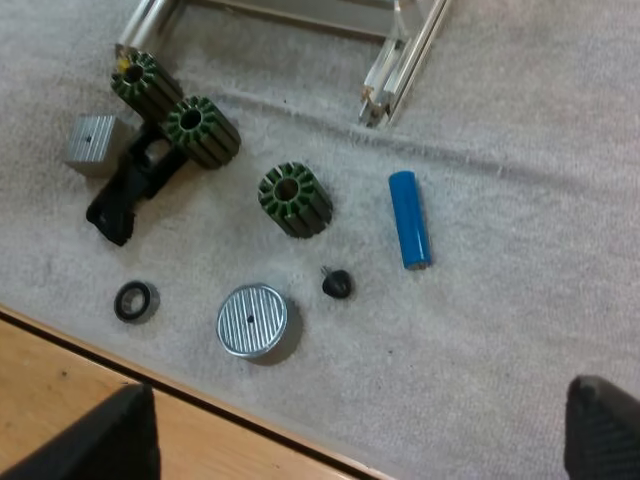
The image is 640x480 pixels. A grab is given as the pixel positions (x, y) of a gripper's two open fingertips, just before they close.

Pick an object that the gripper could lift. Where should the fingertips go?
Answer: [[238, 375], [290, 280]]

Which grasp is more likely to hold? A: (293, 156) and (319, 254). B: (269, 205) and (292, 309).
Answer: A

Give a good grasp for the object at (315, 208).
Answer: [[267, 235], [335, 177]]

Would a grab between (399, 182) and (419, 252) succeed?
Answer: No

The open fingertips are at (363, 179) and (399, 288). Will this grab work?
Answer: No

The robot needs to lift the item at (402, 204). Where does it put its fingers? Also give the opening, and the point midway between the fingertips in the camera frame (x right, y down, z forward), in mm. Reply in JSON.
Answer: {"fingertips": [[381, 228], [440, 214]], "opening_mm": 40, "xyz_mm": [55, -19, 402]}

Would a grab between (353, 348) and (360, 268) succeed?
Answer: No

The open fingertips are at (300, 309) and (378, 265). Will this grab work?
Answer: No

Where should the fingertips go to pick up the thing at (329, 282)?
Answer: [[333, 254], [344, 324]]

